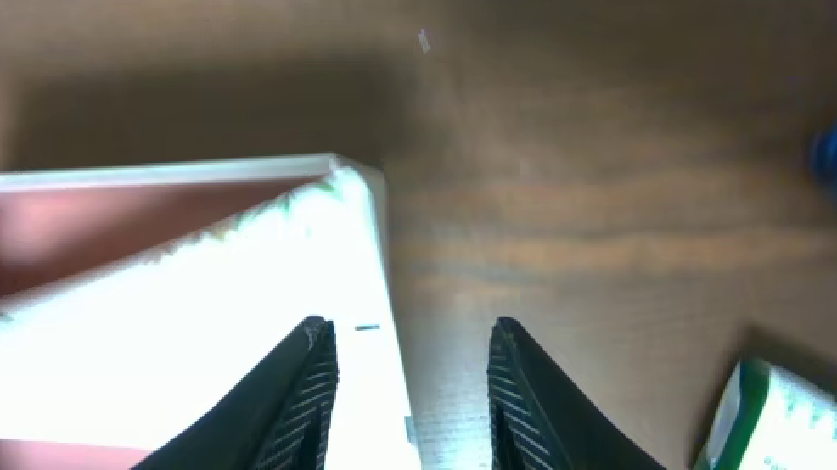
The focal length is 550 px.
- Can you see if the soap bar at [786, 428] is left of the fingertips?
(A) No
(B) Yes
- (A)
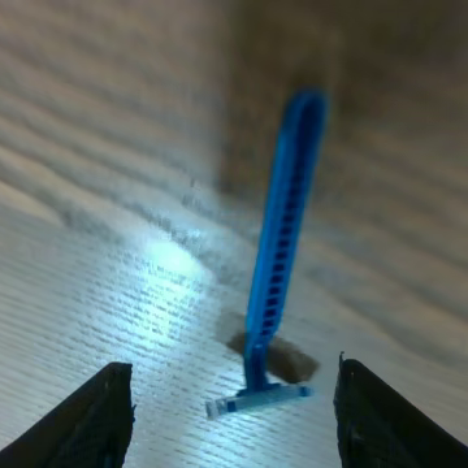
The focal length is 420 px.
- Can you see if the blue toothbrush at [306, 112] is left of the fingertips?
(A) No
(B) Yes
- (A)
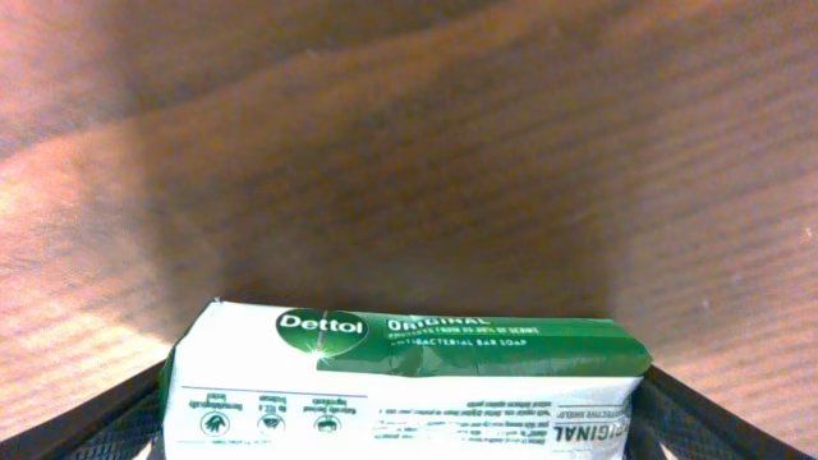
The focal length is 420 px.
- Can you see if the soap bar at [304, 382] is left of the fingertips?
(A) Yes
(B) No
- (A)
